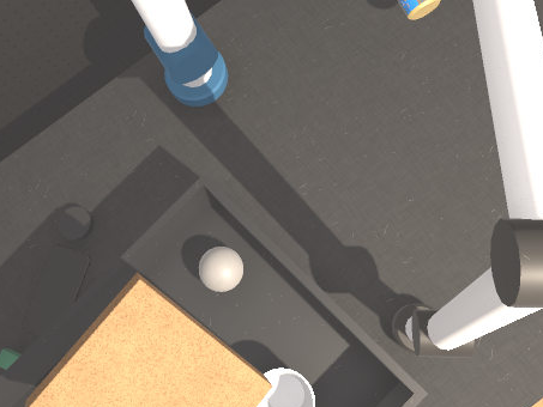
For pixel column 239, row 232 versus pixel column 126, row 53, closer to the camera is pixel column 239, row 232.
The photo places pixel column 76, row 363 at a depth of sixty-two centimetres.
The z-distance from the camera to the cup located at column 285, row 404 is eighty centimetres.
